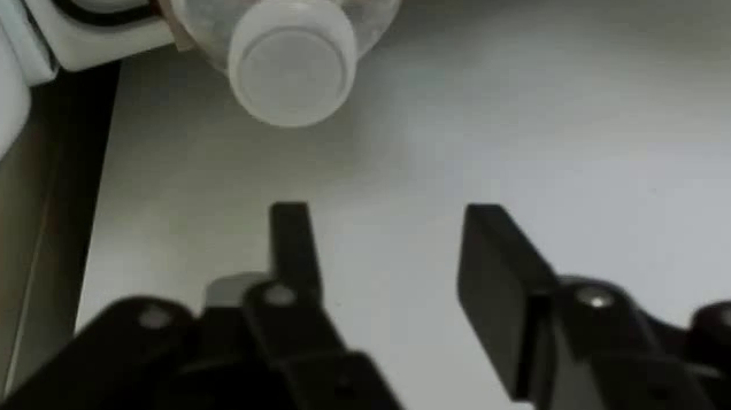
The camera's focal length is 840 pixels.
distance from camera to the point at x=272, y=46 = 19.3cm
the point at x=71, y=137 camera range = 51.8cm
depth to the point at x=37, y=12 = 39.4cm
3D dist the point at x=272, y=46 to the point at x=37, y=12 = 25.1cm
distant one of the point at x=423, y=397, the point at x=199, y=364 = The point at x=423, y=397
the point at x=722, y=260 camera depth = 35.5cm
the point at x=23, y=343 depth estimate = 44.0cm
